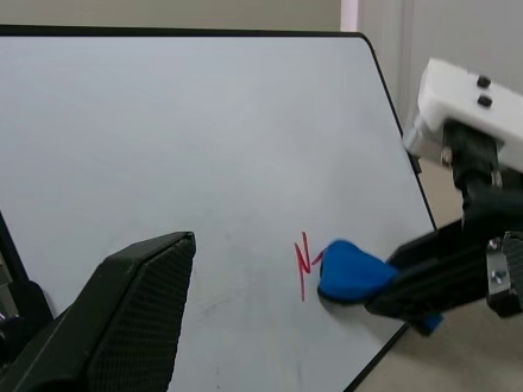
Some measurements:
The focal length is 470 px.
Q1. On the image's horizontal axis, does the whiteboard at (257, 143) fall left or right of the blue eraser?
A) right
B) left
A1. B

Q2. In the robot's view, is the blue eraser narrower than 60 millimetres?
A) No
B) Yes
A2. B

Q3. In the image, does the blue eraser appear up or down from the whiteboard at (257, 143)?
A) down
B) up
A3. A

